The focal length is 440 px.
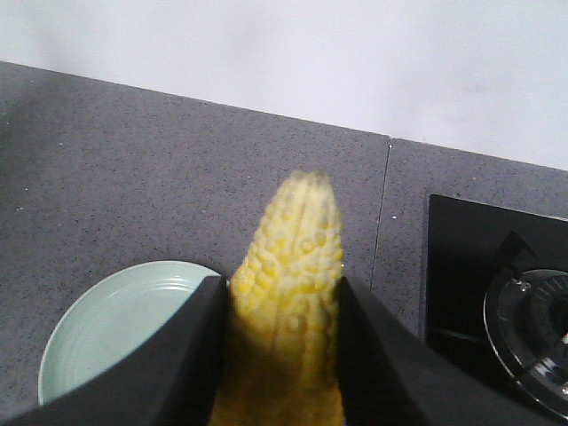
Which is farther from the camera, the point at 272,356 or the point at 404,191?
the point at 404,191

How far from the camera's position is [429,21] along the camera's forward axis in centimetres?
52.8

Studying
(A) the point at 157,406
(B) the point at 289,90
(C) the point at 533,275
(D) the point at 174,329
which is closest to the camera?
(A) the point at 157,406

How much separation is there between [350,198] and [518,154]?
0.265 m

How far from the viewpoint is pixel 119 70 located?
704mm

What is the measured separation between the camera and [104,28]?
650 millimetres

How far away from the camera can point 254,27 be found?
0.589 meters

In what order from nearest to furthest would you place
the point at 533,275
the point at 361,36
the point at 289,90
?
the point at 533,275, the point at 361,36, the point at 289,90

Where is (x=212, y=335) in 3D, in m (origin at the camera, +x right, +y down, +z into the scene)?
(-0.014, 0.026, 0.085)

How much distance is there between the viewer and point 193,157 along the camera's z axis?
62.2cm

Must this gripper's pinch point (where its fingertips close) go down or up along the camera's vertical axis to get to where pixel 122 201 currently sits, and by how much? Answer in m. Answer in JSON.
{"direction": "up", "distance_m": 0.027}

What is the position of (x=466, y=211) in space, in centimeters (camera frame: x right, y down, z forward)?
(23.8, 1.7, 57.4)

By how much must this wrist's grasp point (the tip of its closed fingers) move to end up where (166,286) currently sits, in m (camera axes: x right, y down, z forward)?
(-0.126, 0.064, 0.352)

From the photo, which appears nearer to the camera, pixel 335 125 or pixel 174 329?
pixel 174 329

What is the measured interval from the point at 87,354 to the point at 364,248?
31.9 cm

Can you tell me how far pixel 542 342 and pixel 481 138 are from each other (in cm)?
30.9

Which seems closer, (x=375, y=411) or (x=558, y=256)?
(x=375, y=411)

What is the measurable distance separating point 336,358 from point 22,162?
632 millimetres

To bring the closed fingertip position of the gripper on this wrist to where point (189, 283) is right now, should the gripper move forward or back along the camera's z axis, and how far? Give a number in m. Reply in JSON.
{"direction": "forward", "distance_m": 0.352}

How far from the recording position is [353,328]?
93 millimetres

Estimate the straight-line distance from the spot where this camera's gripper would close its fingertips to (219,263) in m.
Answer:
0.398

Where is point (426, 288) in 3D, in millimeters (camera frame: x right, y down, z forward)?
(162, 102, 499)

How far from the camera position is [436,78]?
22.90 inches

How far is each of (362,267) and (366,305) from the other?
429 mm

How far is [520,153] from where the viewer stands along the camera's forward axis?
63.9 centimetres

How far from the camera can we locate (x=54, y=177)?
1.924ft

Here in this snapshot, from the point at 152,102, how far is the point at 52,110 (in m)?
0.146
